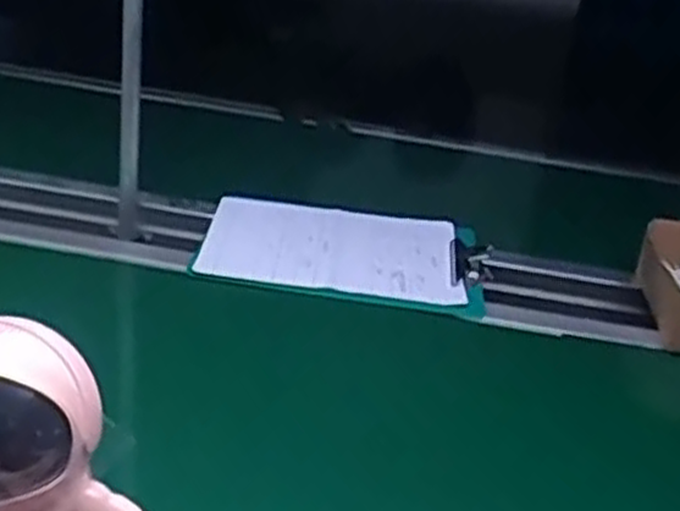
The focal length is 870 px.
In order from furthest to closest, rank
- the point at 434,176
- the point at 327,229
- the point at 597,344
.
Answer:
the point at 434,176 → the point at 327,229 → the point at 597,344

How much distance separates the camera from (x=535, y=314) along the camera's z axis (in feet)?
3.000

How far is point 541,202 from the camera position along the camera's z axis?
1.455 metres

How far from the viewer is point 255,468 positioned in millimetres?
1140

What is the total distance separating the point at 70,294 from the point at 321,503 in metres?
0.418

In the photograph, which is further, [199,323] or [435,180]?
[435,180]

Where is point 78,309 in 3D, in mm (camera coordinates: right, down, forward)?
(-307, 64, 1025)

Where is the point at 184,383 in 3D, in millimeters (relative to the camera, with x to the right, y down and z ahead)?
(-201, 165, 1125)

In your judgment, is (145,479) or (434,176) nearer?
(145,479)

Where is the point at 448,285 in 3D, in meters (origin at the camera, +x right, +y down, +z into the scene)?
(0.118, 0.032, 0.936)

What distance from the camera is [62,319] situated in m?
1.019

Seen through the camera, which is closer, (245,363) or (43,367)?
(43,367)

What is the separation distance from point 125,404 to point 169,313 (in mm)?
131

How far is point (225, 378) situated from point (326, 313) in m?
0.189

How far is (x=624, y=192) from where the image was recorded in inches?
47.86

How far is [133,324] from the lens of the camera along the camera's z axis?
3.679 ft

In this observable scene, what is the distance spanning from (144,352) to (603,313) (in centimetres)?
57.9

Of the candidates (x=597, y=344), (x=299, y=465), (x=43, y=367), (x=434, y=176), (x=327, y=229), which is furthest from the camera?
(x=434, y=176)

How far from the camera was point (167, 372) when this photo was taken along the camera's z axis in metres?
1.129

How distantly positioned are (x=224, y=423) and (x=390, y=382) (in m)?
0.256

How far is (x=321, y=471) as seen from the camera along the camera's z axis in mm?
1110

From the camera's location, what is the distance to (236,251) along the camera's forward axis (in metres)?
0.909

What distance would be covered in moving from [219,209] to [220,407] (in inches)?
10.67
